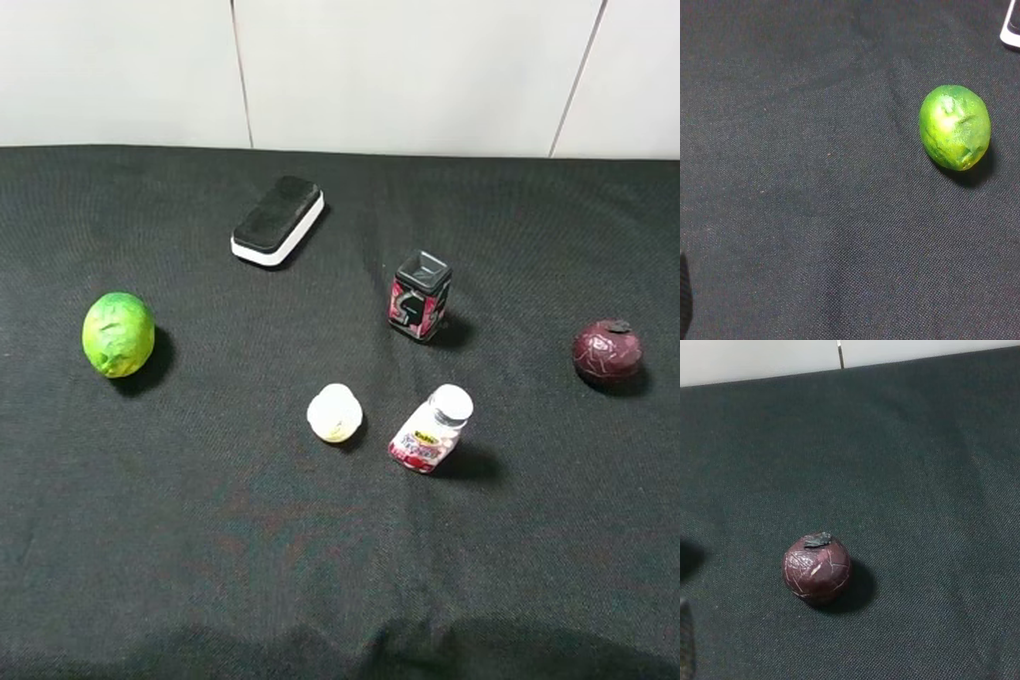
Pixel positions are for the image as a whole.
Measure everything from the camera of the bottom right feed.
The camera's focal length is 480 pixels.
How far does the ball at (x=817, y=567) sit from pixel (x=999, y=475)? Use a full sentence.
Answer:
The segment joining pixel (x=999, y=475) and the ball at (x=817, y=567) has a length of 0.229 m.
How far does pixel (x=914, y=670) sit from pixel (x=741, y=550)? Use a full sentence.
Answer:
The segment joining pixel (x=741, y=550) and pixel (x=914, y=670) has a length of 0.201 m.
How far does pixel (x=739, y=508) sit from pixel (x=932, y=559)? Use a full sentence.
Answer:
The segment joining pixel (x=932, y=559) and pixel (x=739, y=508) has a length of 0.209 m.
